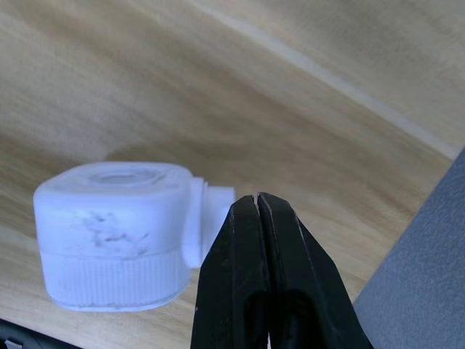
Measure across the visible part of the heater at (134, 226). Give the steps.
Actual size: about 5.5 cm
Endpoints: (134, 163), (134, 310)
Apparent size = 310 - 163 = 147 px
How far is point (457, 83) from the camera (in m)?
0.136
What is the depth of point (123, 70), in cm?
12.1
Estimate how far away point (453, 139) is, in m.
0.143
